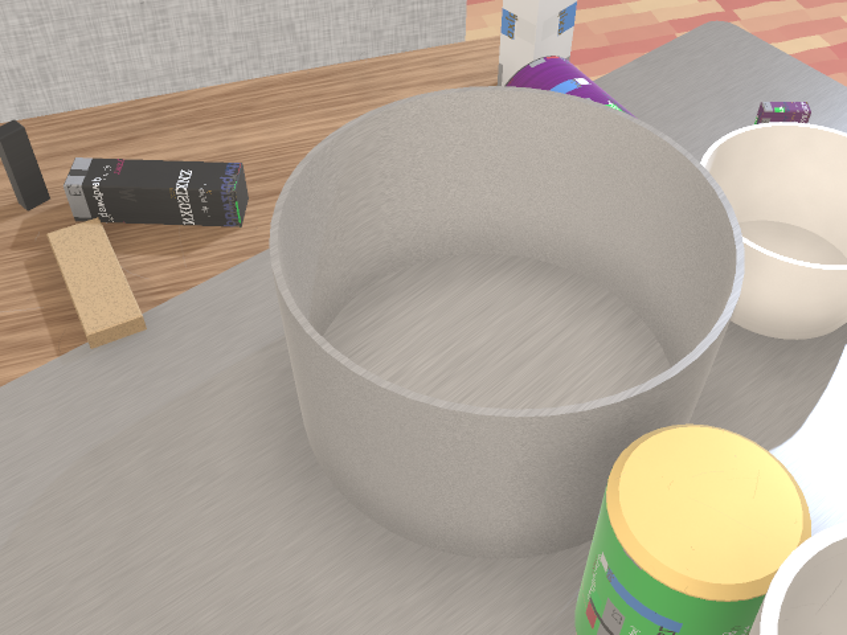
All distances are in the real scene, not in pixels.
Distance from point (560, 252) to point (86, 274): 273 millimeters
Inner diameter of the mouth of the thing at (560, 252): 203 millimeters
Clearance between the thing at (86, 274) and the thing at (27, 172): 40 millimeters
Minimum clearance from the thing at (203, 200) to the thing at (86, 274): 8 millimeters
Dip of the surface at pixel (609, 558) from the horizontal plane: 90 deg
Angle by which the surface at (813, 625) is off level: 86 deg
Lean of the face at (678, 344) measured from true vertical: 2 deg
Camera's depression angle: 48 deg
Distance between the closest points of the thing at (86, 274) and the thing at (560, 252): 94 millimeters
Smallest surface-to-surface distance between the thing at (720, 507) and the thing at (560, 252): 11 millimeters
